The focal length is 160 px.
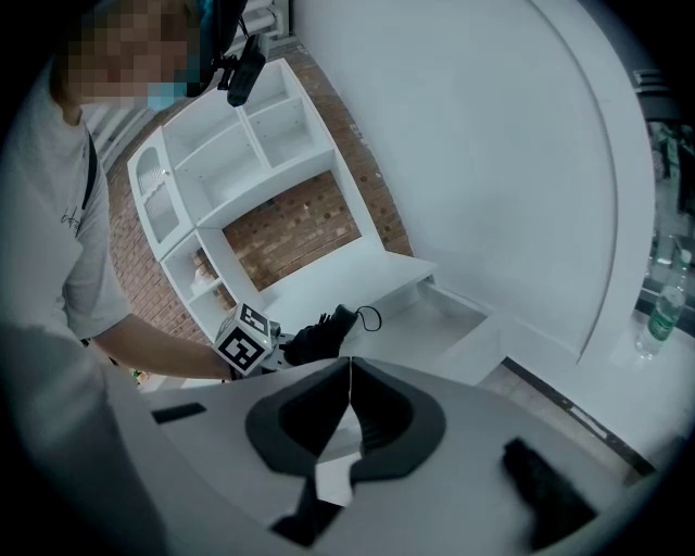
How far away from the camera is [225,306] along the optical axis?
36.67 inches

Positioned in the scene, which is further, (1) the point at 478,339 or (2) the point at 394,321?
(2) the point at 394,321

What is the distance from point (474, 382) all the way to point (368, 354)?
0.849ft

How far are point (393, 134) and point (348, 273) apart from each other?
0.736 meters

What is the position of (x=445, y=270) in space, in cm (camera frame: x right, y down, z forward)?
(55.2, -2.8, 87.0)

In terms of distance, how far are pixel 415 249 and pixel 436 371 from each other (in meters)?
0.996

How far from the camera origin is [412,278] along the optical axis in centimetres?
40.7

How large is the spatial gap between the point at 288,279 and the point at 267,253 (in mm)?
219

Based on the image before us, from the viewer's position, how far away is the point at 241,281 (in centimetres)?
76.3

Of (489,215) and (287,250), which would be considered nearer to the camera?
(489,215)

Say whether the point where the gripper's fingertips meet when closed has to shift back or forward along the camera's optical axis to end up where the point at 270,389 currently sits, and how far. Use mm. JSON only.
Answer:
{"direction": "back", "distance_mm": 47}

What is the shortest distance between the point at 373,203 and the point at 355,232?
0.225 m

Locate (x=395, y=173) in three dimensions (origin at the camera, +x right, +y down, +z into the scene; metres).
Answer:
(0.262, -0.589, 0.835)

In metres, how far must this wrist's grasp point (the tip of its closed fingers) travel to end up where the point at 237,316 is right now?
0.171

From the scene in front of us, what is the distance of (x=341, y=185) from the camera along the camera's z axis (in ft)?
2.604

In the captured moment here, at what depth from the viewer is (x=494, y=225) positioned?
1.505 ft

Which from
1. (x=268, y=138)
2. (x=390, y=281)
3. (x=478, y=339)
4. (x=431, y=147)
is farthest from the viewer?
(x=268, y=138)

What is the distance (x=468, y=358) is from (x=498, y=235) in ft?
1.654

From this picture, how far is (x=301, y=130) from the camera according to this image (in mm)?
728

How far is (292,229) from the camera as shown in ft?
3.087

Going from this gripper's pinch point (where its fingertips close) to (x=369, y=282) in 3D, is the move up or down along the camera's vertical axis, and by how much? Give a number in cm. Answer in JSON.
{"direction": "up", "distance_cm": 3.1}

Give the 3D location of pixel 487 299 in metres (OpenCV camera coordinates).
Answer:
(0.644, 0.110, 0.638)

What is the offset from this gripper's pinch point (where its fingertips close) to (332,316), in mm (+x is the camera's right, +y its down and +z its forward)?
(-23, 17, 171)

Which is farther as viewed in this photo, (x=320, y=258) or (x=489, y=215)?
(x=320, y=258)

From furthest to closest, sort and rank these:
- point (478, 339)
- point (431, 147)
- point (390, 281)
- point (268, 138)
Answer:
1. point (268, 138)
2. point (431, 147)
3. point (390, 281)
4. point (478, 339)

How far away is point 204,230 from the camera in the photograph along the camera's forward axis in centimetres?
60.9

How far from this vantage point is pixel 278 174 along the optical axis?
1.937 ft
